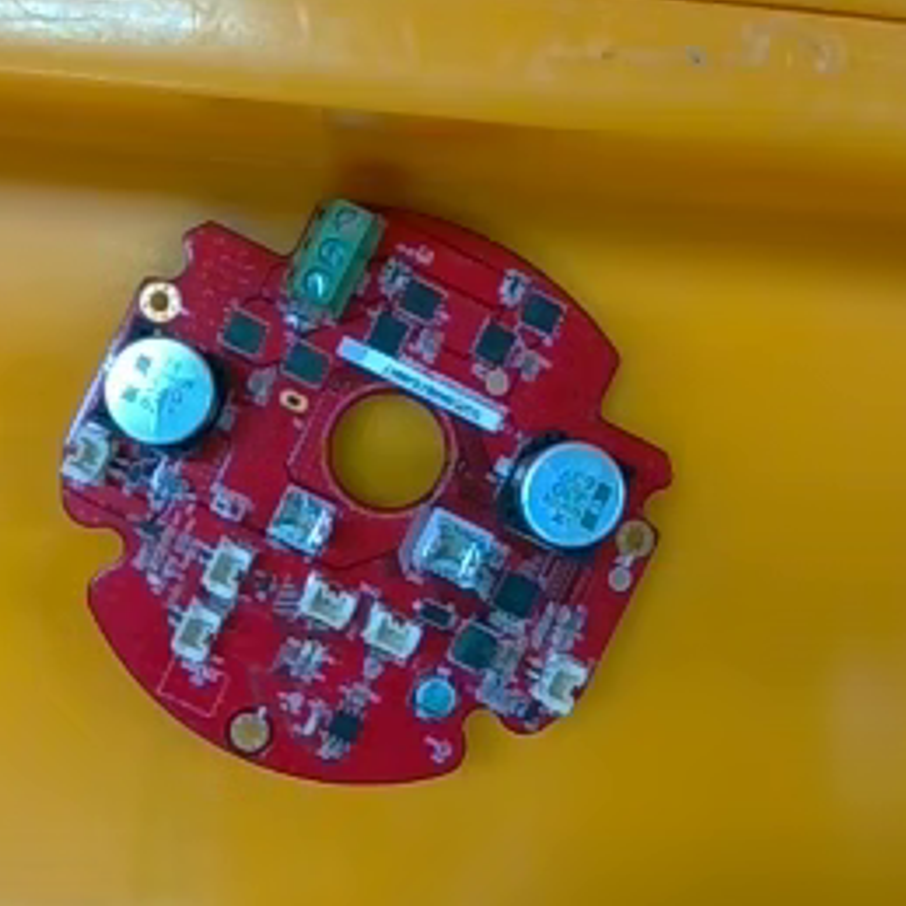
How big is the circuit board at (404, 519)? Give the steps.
True span ≈ 9.0 cm
Edges: (100, 367), (616, 625)
Span in pixels = sqrt((616 - 100)^2 + (625 - 367)^2) = 577 px
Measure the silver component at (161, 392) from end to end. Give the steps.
True span ≈ 1.5 cm
Edges: (120, 351), (197, 428)
Span in pixels = sqrt((197 - 120)^2 + (428 - 351)^2) = 109 px
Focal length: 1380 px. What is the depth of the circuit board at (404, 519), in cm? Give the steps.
Distance from the camera = focal length * true span / span in pixels = 1380 * 9.0 / 577 = 21.5 cm
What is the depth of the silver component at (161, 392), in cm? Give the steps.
Distance from the camera = focal length * true span / span in pixels = 1380 * 1.5 / 109 = 19.0 cm
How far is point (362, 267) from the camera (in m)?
0.212
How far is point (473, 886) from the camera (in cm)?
24.0
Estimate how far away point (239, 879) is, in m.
0.239
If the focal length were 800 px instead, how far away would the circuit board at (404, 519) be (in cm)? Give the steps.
Distance from the camera = focal length * true span / span in pixels = 800 * 9.0 / 577 = 12.5 cm
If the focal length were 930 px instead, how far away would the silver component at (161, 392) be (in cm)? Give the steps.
Distance from the camera = focal length * true span / span in pixels = 930 * 1.5 / 109 = 12.8 cm
